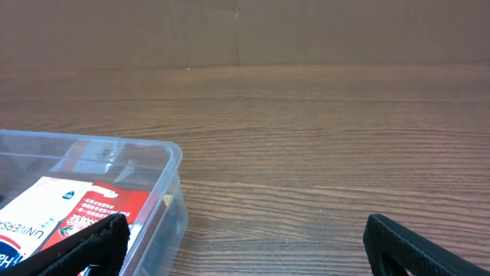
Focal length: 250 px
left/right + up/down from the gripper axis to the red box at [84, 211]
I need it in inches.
6.1 inches to the left and 3.7 inches down

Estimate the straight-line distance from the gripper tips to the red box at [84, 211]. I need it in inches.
8.5 inches

